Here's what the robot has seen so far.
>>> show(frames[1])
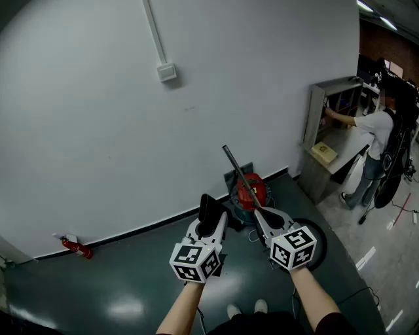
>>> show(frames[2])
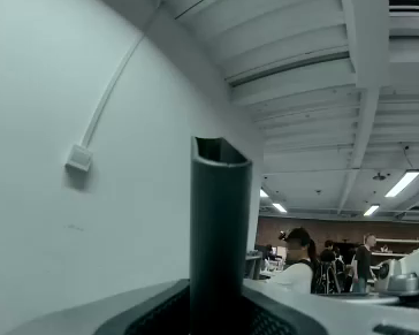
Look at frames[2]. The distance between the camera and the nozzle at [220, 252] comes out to 0.07m.
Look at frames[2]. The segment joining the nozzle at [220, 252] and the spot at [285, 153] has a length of 3.16m.
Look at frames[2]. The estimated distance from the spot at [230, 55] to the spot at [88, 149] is 1.46m.
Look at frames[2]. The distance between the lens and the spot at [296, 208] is 4.26m.
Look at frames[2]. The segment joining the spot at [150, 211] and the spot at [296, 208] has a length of 4.38m.
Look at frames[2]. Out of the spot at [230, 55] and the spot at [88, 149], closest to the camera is the spot at [88, 149].
